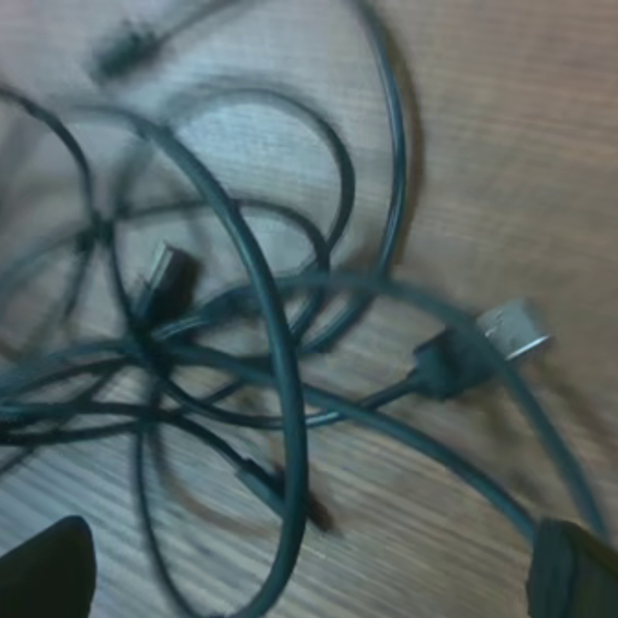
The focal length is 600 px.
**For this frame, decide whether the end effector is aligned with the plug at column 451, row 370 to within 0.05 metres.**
Yes

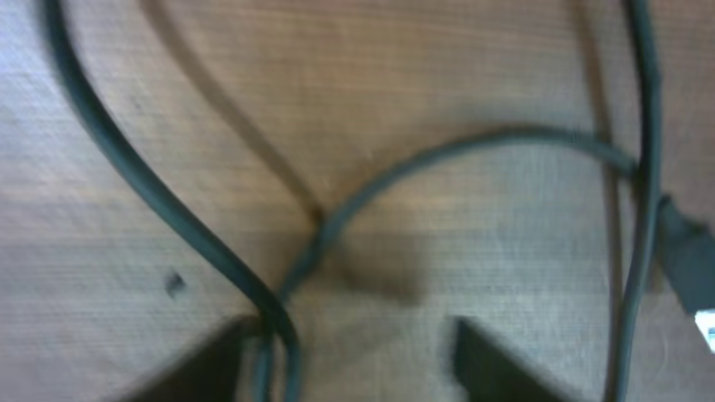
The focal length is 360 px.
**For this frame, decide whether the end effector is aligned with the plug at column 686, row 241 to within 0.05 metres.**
No

